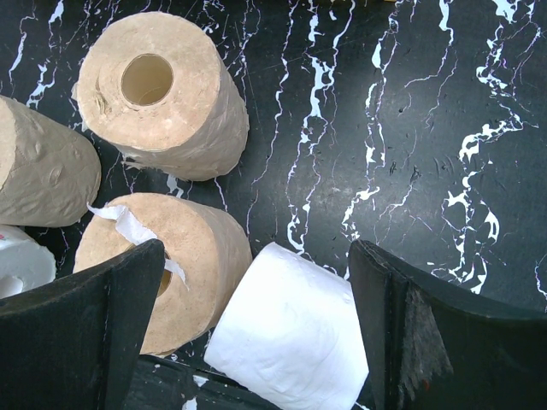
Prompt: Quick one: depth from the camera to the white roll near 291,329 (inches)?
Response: 9

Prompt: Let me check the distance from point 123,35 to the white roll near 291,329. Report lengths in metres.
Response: 0.25

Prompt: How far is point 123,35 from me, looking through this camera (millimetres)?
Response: 251

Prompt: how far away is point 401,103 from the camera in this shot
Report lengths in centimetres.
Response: 32

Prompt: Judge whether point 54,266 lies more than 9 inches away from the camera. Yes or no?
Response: Yes.

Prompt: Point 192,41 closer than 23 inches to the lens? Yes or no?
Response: Yes.

